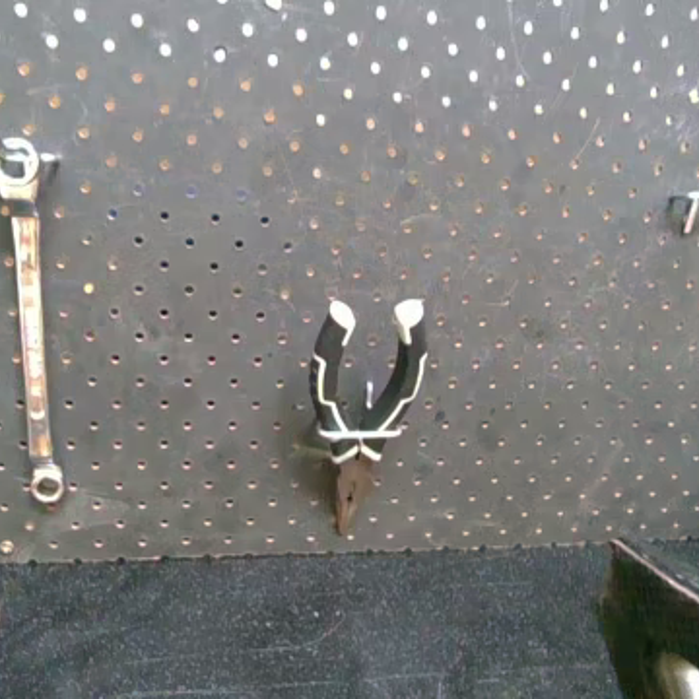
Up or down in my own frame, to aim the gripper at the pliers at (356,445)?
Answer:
Go down.
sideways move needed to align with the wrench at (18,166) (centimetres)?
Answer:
Roughly 14.0 centimetres left.
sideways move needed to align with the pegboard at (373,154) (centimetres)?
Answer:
Roughly 3.1 centimetres right.
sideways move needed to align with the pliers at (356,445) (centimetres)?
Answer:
Roughly 2.8 centimetres right.
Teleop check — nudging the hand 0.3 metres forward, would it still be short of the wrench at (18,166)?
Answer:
No
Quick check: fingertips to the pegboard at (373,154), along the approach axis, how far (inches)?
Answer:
It's 10.6 inches.
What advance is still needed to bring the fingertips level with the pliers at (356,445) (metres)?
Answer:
Approximately 0.216 metres.
